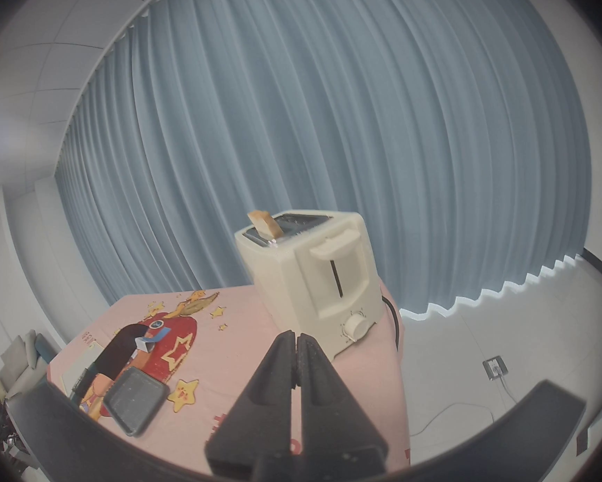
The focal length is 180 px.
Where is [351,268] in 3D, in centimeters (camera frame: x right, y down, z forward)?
(5.6, 3.0, 19.4)

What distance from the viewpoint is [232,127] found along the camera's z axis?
0.752 metres

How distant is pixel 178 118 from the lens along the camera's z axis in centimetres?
78.9

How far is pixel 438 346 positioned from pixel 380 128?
1.158 m

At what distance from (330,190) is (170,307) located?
0.754 metres

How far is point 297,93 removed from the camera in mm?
648

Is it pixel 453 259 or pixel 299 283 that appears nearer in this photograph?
pixel 299 283

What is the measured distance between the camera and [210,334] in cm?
31.1

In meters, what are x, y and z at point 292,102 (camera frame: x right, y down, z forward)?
(-0.036, -0.621, 0.688)

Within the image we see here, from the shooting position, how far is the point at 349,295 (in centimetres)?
19.7

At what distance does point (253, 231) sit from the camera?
0.941 ft

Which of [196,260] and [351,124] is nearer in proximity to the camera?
[351,124]

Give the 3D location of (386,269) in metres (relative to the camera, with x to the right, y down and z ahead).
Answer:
(0.465, 0.152, 0.921)

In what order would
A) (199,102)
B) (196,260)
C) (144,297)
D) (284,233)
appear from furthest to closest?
(196,260) → (199,102) → (144,297) → (284,233)

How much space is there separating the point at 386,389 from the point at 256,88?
1.039m

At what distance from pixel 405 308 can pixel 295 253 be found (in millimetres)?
1184

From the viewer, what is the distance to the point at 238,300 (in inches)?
15.83

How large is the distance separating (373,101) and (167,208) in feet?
4.169

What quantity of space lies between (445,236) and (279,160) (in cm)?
89.8

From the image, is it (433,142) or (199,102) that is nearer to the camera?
(433,142)

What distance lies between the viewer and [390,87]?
569mm

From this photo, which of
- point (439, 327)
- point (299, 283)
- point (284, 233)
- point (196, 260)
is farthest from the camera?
point (196, 260)

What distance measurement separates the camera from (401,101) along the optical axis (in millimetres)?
579
